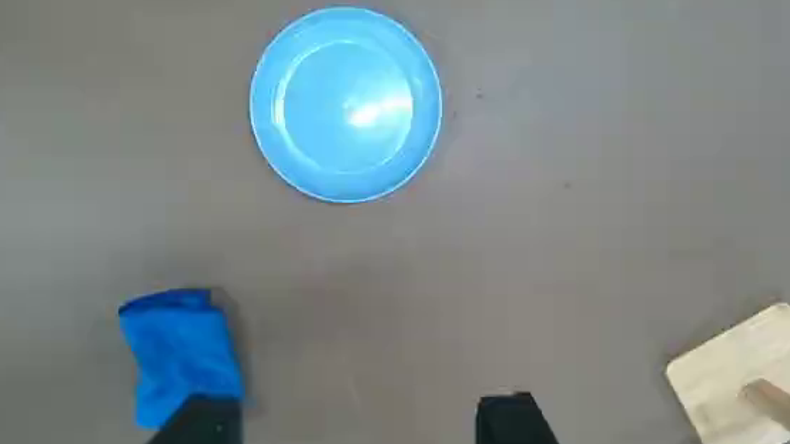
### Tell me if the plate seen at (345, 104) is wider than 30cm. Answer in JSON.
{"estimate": false}

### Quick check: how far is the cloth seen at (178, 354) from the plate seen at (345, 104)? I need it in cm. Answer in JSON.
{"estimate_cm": 32.3}

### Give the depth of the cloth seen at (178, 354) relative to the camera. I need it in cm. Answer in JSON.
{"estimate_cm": 59.4}

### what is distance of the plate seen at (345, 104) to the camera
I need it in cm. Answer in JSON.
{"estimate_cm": 58.2}

